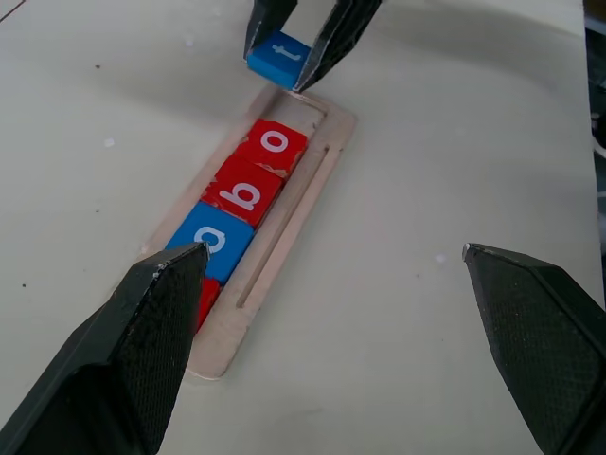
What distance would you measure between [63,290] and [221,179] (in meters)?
0.086

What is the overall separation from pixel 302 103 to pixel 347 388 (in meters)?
0.160

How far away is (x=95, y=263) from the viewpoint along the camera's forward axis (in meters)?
0.164

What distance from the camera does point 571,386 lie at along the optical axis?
6.2cm

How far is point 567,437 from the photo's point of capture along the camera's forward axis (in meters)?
0.064

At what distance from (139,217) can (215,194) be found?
0.122ft

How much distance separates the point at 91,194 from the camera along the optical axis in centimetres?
17.7

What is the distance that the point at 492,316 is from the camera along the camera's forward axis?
0.087m

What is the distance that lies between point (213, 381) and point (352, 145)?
147 millimetres

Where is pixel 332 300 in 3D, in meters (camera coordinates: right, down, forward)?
(0.014, 0.034, 0.179)

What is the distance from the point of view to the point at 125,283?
70 mm

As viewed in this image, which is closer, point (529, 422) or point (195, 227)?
point (529, 422)

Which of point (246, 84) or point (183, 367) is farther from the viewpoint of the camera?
point (246, 84)

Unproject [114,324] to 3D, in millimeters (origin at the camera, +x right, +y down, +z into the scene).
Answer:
(-31, 16, 61)

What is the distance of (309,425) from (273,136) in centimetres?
14.6

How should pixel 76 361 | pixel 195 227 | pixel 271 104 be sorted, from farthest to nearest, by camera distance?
pixel 271 104
pixel 195 227
pixel 76 361

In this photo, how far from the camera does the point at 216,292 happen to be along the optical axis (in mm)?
167

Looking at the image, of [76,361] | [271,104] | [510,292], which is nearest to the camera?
[76,361]

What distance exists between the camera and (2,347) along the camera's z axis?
14.4 centimetres

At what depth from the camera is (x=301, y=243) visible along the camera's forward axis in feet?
0.620

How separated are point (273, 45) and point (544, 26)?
10.16 inches

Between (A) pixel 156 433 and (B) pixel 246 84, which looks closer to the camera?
(A) pixel 156 433

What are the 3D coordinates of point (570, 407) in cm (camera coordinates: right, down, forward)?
(4.5, 3.0, 6.2)
